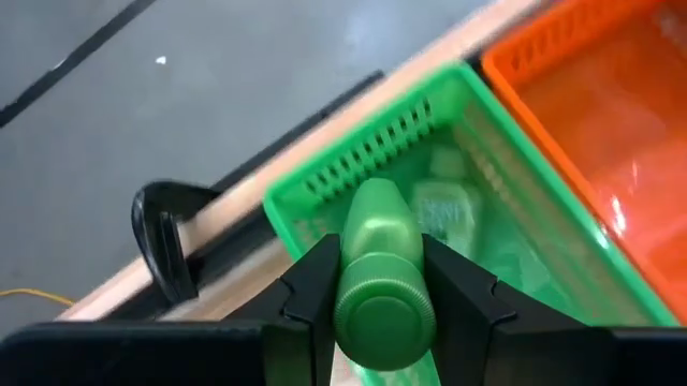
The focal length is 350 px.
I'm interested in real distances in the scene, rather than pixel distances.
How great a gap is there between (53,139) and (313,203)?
1659mm

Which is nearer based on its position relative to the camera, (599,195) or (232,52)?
(599,195)

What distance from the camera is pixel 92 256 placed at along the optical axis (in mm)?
1238

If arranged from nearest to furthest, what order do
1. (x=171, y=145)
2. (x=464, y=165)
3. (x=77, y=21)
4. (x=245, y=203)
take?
(x=464, y=165) < (x=245, y=203) < (x=171, y=145) < (x=77, y=21)

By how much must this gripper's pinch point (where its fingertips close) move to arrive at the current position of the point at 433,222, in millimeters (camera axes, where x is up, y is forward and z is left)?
(6, 69, -35)

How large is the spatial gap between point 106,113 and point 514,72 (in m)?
1.556

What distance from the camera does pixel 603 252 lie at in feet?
0.436

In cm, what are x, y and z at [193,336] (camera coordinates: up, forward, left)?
(-1.4, 3.5, 1.5)

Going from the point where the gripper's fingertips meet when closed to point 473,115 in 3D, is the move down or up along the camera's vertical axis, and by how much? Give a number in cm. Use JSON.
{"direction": "up", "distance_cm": 5.8}

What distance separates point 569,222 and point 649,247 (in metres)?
0.068

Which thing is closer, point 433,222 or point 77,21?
point 433,222

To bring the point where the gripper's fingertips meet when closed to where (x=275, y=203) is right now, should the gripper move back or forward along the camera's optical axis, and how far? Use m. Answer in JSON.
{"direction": "forward", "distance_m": 0.057}

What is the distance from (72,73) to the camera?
4.590 ft

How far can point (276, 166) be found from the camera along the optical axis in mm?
231

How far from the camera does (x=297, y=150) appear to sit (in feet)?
0.750

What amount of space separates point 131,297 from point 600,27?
0.317m

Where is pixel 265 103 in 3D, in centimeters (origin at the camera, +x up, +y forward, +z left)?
(31.2, 116.8, 26.9)

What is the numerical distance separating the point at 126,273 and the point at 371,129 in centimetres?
20.3

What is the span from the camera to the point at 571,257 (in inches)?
6.51

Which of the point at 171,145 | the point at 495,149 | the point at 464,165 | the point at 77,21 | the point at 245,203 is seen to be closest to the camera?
the point at 495,149

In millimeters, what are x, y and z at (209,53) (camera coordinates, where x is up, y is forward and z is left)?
(524, 1263, 496)

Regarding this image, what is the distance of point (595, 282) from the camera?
157 mm

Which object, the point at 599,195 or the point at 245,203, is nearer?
the point at 599,195

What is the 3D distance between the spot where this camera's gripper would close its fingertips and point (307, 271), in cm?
3.6

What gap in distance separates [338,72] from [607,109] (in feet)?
3.323

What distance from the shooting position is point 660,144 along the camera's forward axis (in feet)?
0.590

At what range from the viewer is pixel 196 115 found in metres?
1.228
